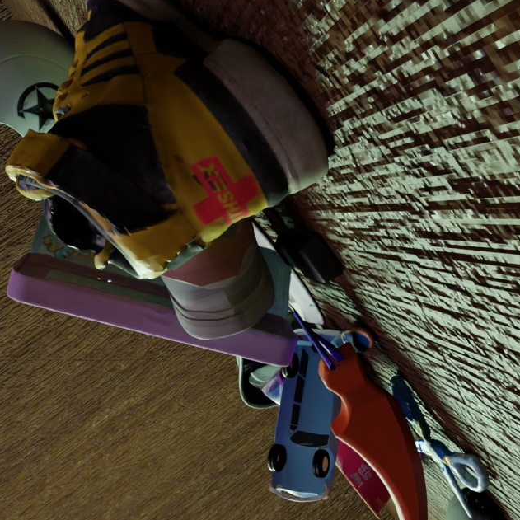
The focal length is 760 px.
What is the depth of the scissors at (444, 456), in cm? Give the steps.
Opposite edges: (392, 376), (480, 492)
Actual size parallel to the image plane ≈ 11.0 cm
Size in the image = √((480 − 392)² + (492 − 376)²) = 146 px
Depth = focal length × actual size / size in the image = 760 × 11.0 / 146 = 57.3 cm
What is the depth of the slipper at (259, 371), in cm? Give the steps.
Opposite edges: (294, 310), (248, 406)
Actual size parallel to the image plane ≈ 13.3 cm
Size in the image = √((294 − 248)² + (406 − 310)²) = 106 px
Depth = focal length × actual size / size in the image = 760 × 13.3 / 106 = 95.4 cm
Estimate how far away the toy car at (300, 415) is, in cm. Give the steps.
Opposite edges: (297, 329), (308, 501)
Actual size parallel to the image plane ≈ 15.6 cm
Size in the image = √((308 − 297)² + (501 − 329)²) = 172 px
Depth = focal length × actual size / size in the image = 760 × 15.6 / 172 = 68.9 cm
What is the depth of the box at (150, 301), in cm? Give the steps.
Opposite edges: (11, 268), (295, 338)
Actual size parallel to the image plane ≈ 23.0 cm
Size in the image = √((295 − 11)² + (338 − 268)²) = 292 px
Depth = focal length × actual size / size in the image = 760 × 23.0 / 292 = 59.9 cm
